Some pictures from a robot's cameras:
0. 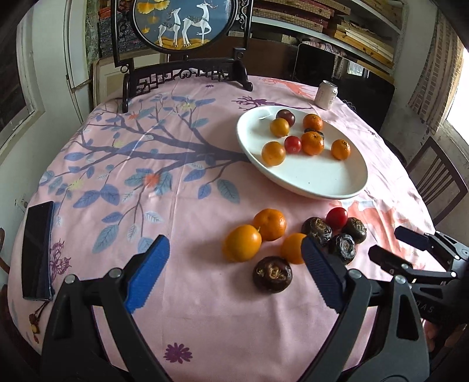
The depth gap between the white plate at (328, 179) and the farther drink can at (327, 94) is 188mm.
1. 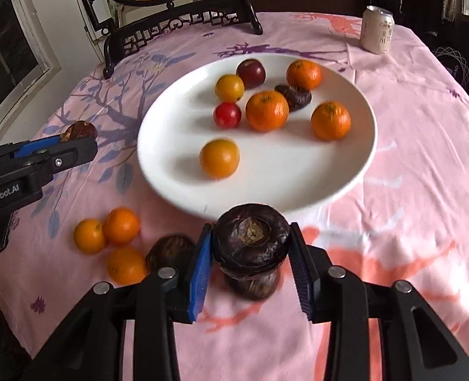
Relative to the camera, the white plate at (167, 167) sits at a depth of 228mm.
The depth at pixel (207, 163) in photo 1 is 197mm.
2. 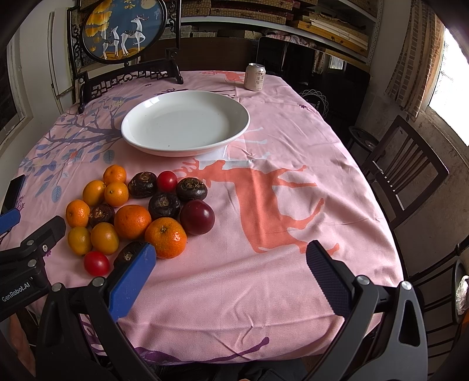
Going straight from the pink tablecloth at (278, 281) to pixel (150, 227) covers 150mm.
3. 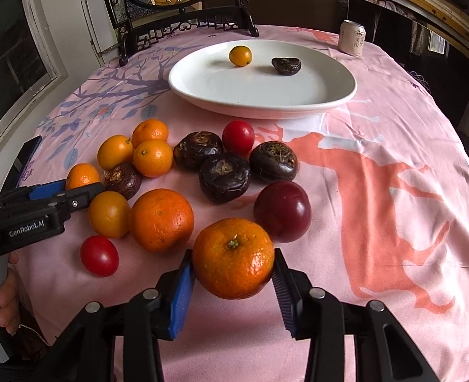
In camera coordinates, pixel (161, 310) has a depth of 67mm.
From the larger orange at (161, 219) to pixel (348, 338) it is 143mm.
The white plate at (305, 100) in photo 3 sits 229mm from the camera.
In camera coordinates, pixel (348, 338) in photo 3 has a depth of 90mm.
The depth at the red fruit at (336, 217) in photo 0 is 205mm.
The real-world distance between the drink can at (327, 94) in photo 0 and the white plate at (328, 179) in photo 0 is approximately 360mm.
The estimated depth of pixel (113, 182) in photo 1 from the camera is 252mm.
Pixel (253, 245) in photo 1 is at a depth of 108mm.
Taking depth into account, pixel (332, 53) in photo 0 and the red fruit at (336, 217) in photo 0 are 1265mm apart.
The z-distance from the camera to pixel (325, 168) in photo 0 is 292mm.
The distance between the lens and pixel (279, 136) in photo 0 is 330mm.
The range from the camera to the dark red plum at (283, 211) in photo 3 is 120mm.
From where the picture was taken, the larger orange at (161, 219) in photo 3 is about 123mm away.
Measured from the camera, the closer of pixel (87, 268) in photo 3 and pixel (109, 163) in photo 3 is pixel (87, 268) in photo 3.
